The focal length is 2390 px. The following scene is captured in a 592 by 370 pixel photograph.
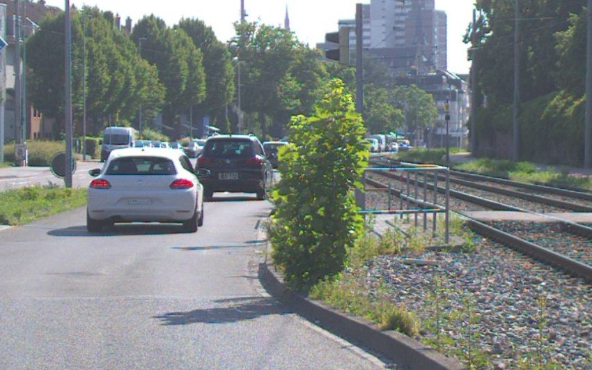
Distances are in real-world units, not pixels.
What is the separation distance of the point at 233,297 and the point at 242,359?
6.93m

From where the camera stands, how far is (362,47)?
36833mm

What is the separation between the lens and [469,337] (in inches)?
689

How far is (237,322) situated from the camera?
64.9 feet

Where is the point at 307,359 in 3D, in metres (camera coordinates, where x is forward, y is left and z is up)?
(16.69, -0.08, -1.21)

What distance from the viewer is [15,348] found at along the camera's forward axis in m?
17.3

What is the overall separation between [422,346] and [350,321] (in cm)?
282

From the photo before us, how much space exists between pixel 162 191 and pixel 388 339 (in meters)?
20.8

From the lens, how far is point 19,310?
835 inches

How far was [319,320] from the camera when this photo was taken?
66.4 ft

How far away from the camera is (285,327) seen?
63.8 ft

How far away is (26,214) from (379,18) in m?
8.28

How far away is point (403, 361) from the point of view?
16.4 m

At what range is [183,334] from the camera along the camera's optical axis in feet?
60.6

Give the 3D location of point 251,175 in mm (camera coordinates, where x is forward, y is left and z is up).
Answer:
(59256, 1094, 225)

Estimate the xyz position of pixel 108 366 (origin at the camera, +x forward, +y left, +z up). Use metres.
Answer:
(16.12, 1.27, -1.22)
